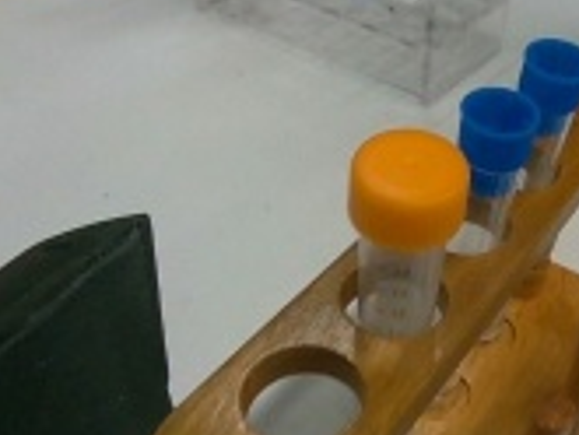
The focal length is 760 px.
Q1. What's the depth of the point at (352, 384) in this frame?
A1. ~15.1 cm

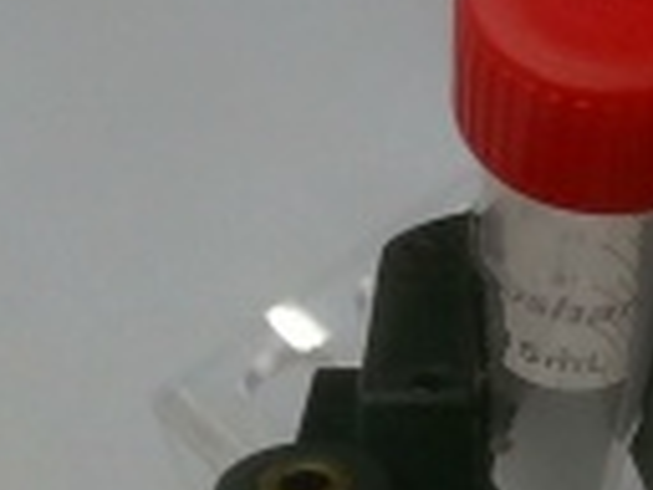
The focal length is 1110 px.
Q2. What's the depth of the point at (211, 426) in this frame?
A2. ~17.2 cm

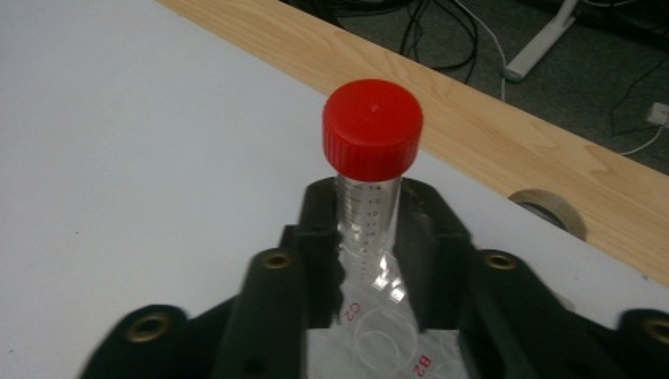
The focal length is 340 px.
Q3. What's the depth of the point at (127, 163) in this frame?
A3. ~22.8 cm

